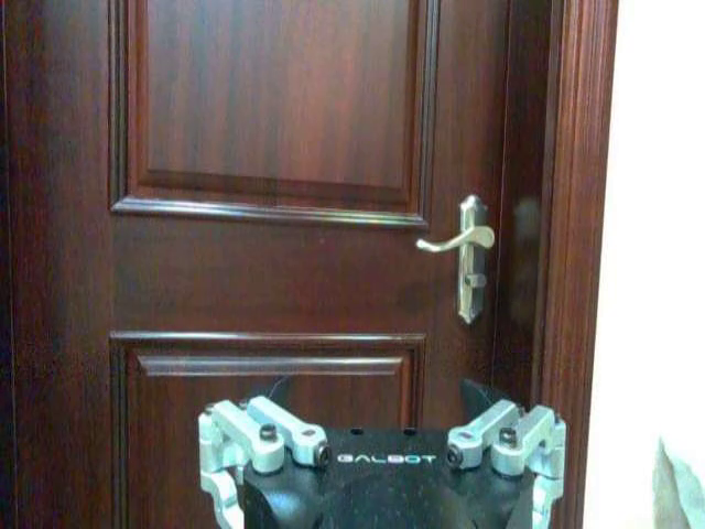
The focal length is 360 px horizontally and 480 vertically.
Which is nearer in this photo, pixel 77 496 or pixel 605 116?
pixel 605 116

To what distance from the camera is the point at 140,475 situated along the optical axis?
0.52 meters

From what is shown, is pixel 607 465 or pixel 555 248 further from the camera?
pixel 607 465

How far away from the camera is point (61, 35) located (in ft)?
1.54

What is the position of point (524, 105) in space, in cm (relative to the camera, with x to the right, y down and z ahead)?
(24.4, -17.9, 52.5)

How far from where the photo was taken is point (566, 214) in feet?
1.55

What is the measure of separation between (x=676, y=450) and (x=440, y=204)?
44.7cm

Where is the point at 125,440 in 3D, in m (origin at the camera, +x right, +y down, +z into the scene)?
(-0.333, 0.184, 0.512)

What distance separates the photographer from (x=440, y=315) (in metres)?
0.57

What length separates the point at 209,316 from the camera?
1.701ft

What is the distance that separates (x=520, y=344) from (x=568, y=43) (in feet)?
1.02

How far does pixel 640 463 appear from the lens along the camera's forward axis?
0.53 meters

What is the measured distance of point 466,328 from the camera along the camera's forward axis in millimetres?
578

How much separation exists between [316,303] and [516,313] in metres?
0.30

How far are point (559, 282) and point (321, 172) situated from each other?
1.141 ft

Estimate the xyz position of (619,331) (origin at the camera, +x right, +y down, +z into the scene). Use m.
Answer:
(0.374, 0.067, 0.512)

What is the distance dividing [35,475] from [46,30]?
1.475 feet

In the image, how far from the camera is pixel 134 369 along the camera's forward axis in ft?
1.67

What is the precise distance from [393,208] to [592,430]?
374mm

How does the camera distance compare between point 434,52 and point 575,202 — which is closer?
point 575,202

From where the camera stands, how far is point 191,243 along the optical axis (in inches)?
20.04
